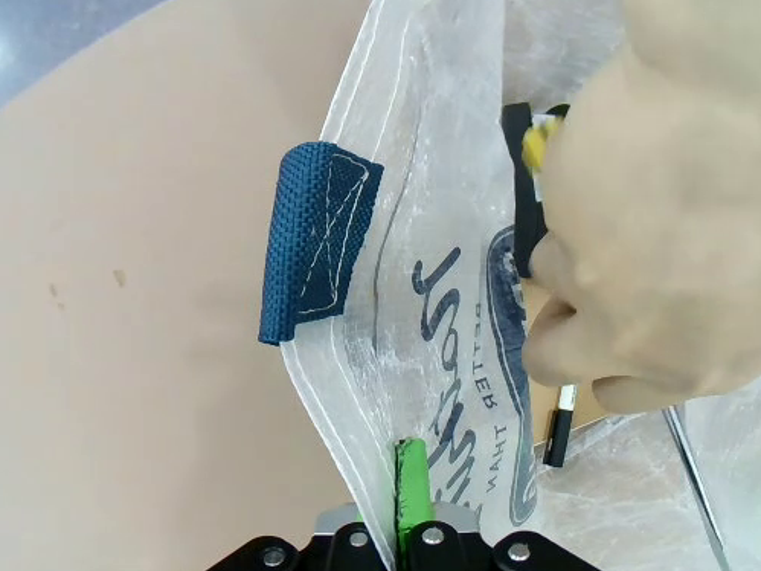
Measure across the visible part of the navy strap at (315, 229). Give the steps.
Actual size ≈ 3.9 cm
Opposite edges: (288, 340), (336, 147)
Apparent size = √((336 − 288)² + (340 − 147)²) = 199 px
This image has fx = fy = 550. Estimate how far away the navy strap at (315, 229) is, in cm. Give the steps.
Depth = focal length × actual size ÷ apparent size = 550 × 3.9 ÷ 199 = 10.8 cm
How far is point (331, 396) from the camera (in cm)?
12.2
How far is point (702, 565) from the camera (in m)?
0.396
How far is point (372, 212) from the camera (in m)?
0.129
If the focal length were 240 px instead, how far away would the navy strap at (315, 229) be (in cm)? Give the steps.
Depth = focal length × actual size ÷ apparent size = 240 × 3.9 ÷ 199 = 4.7 cm
